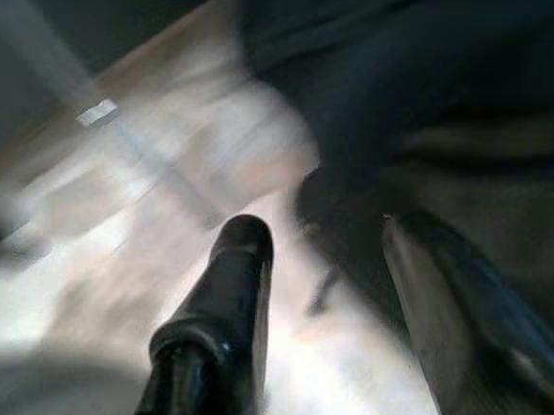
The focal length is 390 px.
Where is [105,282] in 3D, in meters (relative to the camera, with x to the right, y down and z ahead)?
(-0.434, 0.191, 0.978)

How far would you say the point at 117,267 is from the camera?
39.17 inches

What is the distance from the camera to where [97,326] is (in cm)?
91.3

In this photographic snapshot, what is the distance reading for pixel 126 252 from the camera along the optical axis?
1014 millimetres

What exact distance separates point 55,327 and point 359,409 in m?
0.745

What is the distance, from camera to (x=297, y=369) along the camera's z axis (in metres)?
0.736

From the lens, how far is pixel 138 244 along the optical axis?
1.016m

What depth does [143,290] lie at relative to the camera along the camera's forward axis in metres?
0.930

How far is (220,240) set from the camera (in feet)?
0.316

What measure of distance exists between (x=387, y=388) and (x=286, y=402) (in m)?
0.187

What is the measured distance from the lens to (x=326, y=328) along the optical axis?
0.763m

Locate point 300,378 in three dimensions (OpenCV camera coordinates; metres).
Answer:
(0.045, 0.326, 0.726)

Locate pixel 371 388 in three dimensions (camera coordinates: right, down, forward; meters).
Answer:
(0.169, 0.326, 0.679)

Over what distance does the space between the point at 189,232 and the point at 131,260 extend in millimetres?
168

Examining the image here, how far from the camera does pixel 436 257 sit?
0.073m

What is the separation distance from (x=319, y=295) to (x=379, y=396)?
221 mm
